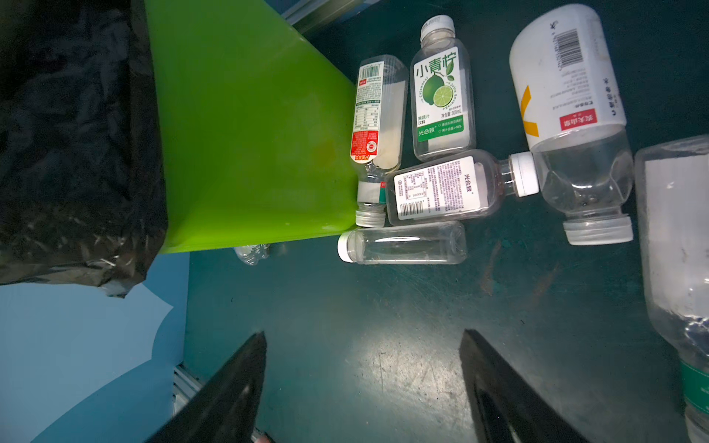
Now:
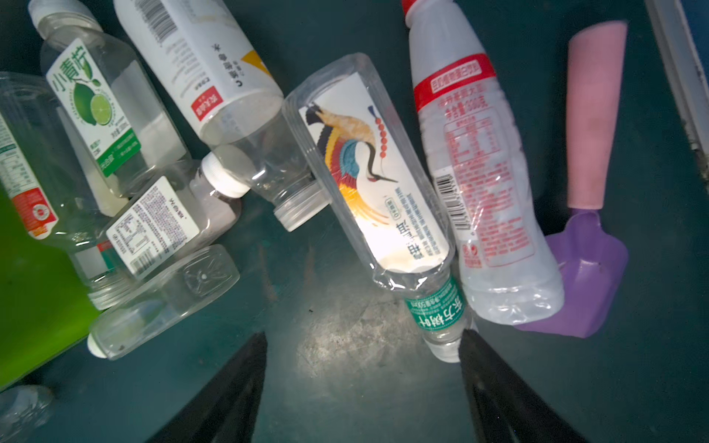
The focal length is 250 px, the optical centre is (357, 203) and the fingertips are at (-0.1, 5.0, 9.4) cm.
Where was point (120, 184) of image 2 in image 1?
[426, 150]
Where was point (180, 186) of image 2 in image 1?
[485, 168]
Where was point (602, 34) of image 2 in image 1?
out of view
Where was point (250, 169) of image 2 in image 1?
[587, 179]
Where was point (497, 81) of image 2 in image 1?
out of view
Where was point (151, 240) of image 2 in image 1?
[428, 196]
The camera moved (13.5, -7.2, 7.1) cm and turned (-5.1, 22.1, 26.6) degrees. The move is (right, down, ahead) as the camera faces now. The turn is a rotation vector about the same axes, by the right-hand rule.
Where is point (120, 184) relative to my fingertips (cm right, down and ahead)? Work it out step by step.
Same point in image 1: (426, 150)
Lens distortion: small
With the camera's turn undone = (426, 150) rotated by (5.1, -22.1, -26.6) degrees = (295, 124)
Shift in x = 295 - 120 = 175 px
Pixels from centre = 295 - 357 = -62 px
Depth = (focal length * move right - pixels from centre * move ahead) / shift = (250 * 13.5 - (-62) * 7.1) / 175 = (3375 - (-440.2)) / 175 = 3815.2 / 175 = 21.8 cm
Right of the camera ~ -20.7 cm
Down from the camera ~ -1.5 cm
From the fingertips = (right, down, depth) - fingertips = (-20.7, -1.5, 21.8) - (-0.1, 5.0, 9.4) = (-20.6, -6.5, 12.4) cm
Between the fingers? no
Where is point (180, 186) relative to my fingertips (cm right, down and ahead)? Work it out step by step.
Same point in image 1: (485, 168)
Lens distortion: small
With the camera's turn undone = (485, 168) rotated by (5.1, -22.1, -26.6) degrees = (352, 121)
Shift in x = 352 - 180 = 172 px
Pixels from centre = 352 - 357 = -5 px
Depth = (focal length * move right - pixels from centre * move ahead) / shift = (250 * 13.5 - (-5) * 7.1) / 172 = (3375 - (-35.5)) / 172 = 3410.5 / 172 = 19.8 cm
Right of the camera ~ -14.0 cm
Down from the camera ~ -1.2 cm
From the fingertips = (right, down, depth) - fingertips = (-14.0, -1.2, 19.8) - (-0.1, 5.0, 9.4) = (-13.9, -6.2, 10.4) cm
Between the fingers? no
